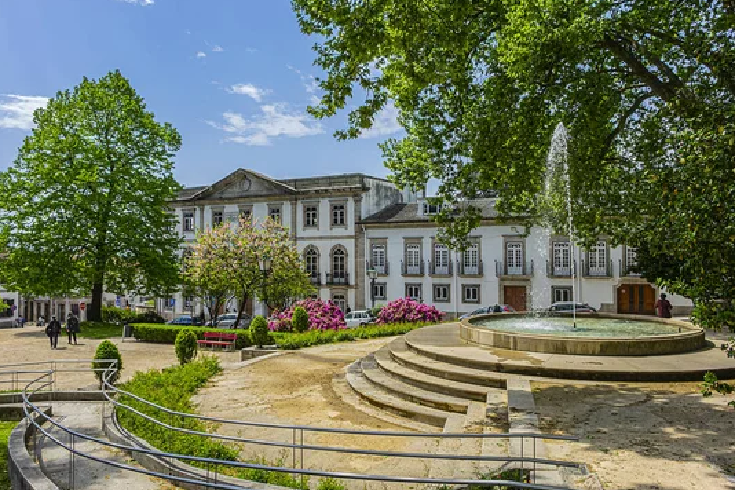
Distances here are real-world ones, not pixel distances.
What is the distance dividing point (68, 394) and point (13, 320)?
1448 inches

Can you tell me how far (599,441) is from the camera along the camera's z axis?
6375mm

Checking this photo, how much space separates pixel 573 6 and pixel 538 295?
22.7 metres

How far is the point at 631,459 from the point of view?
5.80 meters

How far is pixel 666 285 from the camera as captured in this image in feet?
16.6

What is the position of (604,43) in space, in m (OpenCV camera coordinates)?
(5.28, -4.48, 11.27)

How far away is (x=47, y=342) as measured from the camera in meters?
23.7

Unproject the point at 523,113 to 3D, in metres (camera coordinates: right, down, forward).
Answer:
(3.62, -3.04, 11.79)

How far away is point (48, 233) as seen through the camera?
26375 mm

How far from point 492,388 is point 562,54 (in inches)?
285

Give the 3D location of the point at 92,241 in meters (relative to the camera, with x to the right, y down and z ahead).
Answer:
(-14.40, -0.17, 27.37)

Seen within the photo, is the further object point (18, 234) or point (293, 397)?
point (18, 234)

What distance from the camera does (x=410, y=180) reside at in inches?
615

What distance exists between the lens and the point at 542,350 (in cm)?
1090

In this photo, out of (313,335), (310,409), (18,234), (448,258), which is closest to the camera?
(310,409)

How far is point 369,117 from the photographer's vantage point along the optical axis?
1016 centimetres

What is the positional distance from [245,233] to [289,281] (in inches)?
130

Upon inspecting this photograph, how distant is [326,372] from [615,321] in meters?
9.83

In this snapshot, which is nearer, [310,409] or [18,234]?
[310,409]

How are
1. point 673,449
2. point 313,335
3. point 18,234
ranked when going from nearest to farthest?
point 673,449
point 313,335
point 18,234

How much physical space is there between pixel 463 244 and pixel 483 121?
4451mm

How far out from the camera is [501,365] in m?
9.62

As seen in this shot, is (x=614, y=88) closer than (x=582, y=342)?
No
